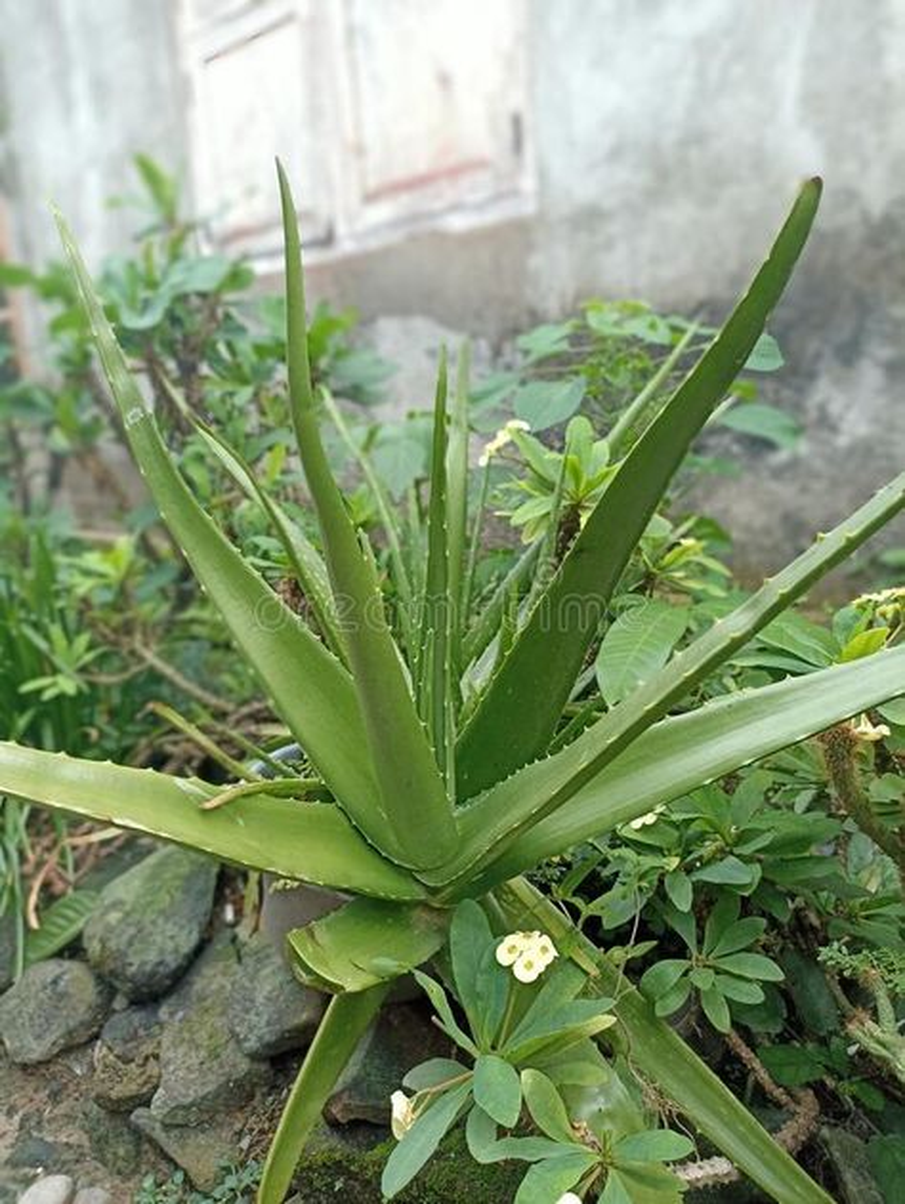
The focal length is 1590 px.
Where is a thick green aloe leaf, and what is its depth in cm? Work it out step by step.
Location: (365, 621)
Edge pixels: (279, 174), (422, 867)
Size in the image = √((422 - 279)² + (867 - 174)²) = 708 px
Physical size ≈ 44.9 cm
Distance = focal length × physical size / size in the image = 1590 × 44.9 / 708 = 100.8 cm
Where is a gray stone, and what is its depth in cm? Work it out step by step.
Location: (203, 1046)
Edge pixels: (195, 1122), (214, 943)
Size in the image = √((214 - 195)² + (1122 - 943)²) = 180 px
Physical size ≈ 14.7 cm
Distance = focal length × physical size / size in the image = 1590 × 14.7 / 180 = 129.8 cm
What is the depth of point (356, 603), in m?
0.98
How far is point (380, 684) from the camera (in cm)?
100.1
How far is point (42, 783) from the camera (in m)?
1.03
